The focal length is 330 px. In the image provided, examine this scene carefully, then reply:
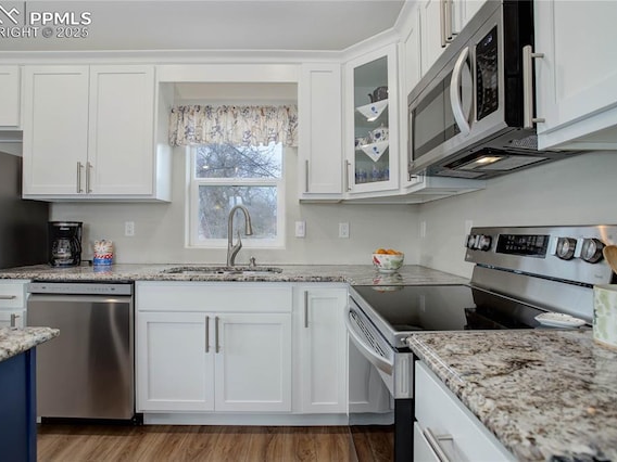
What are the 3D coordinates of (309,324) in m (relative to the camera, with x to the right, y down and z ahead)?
(0.00, 0.53, 1.88)

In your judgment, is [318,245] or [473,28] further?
[318,245]

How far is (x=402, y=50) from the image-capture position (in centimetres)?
188

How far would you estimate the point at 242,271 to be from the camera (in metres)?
2.13

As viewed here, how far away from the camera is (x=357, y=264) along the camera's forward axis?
96.9 inches

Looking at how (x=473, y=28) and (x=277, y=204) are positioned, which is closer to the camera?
(x=473, y=28)

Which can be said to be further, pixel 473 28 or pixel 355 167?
pixel 355 167

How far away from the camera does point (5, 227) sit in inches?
79.6

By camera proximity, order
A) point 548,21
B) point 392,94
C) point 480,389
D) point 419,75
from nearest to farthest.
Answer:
point 480,389 < point 548,21 < point 419,75 < point 392,94

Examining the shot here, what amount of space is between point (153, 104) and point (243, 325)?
1.53 metres

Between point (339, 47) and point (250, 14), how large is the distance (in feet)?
2.08

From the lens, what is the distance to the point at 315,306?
6.19ft

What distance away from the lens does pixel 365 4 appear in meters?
1.75

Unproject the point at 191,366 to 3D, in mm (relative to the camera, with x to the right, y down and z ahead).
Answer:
(-656, 759, 1858)

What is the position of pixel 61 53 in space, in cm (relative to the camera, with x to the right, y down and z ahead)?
(-159, -114, 211)

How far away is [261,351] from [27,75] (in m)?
2.31

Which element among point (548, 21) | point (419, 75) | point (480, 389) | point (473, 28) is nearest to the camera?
point (480, 389)

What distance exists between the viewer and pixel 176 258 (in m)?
2.45

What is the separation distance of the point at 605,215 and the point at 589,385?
2.18ft

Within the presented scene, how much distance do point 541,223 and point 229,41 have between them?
1.95m

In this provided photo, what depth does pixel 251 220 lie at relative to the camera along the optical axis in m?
2.46

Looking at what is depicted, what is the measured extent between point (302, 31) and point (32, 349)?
78.3 inches

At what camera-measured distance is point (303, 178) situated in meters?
2.14
